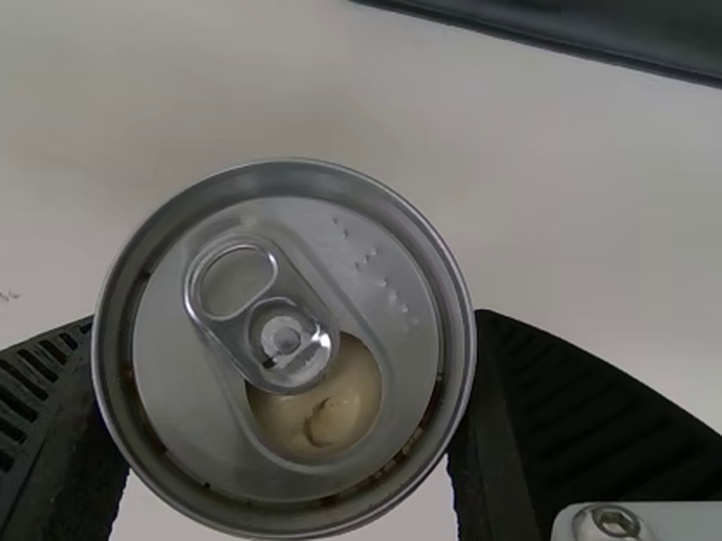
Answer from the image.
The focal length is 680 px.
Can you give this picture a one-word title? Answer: Can
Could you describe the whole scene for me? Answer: Seen from above, an opened silver can with its pull tab still attached sits between two black, ridged gripper fingers. Behind it is a plain pale surface, with a dark object along the top right edge. A light-coloured part with a metal bolt shows in the bottom right corner.
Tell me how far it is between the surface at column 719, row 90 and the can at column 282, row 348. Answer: ~13.6 in
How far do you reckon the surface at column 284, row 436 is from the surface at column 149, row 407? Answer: ~0.8 in
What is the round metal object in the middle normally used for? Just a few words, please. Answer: Holding a drink
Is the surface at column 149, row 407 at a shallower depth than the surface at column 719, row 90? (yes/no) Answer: yes
